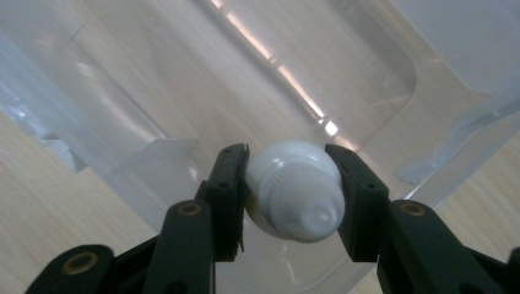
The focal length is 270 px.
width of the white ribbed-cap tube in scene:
2.7 cm
